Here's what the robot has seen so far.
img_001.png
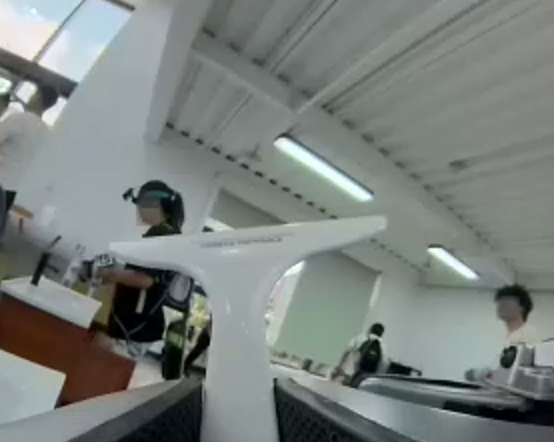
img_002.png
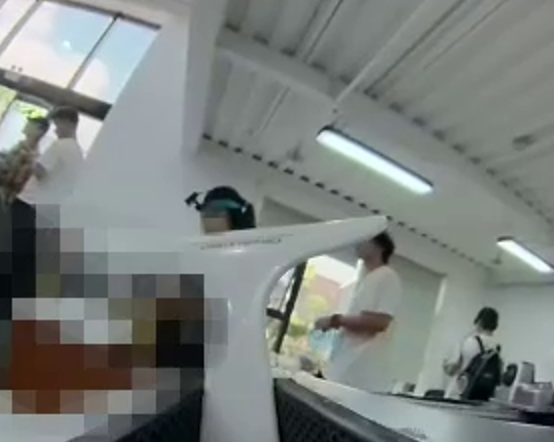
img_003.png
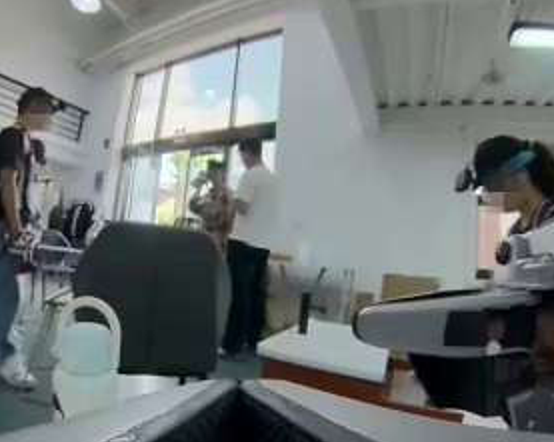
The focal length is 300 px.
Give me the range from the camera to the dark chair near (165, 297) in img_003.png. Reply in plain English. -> The scene depth at the dark chair near (165, 297) in img_003.png is 0.72 metres.
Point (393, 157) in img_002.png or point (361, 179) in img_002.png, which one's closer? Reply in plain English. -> Comparing point (361, 179) in img_002.png with point (393, 157) in img_002.png, the nearer to the camera is point (393, 157) in img_002.png.
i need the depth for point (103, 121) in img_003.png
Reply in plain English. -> Point (103, 121) in img_003.png has a depth from the camera of 5.50 metres.
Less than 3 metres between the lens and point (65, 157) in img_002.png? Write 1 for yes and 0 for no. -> 1
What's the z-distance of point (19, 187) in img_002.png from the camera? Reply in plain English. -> The range from the camera to point (19, 187) in img_002.png is 1.85 metres.
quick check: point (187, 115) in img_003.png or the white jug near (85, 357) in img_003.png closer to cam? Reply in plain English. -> Between point (187, 115) in img_003.png and the white jug near (85, 357) in img_003.png, the lens is nearest to the white jug near (85, 357) in img_003.png.
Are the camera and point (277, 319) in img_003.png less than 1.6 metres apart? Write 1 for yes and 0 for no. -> 0
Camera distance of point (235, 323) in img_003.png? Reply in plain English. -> The distance between the lens and point (235, 323) in img_003.png is 2.13 metres.
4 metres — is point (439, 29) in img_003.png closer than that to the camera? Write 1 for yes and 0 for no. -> 1
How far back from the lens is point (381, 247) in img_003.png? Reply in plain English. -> The range from the camera to point (381, 247) in img_003.png is 3.30 metres.
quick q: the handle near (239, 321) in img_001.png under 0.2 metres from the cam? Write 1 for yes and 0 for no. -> 1
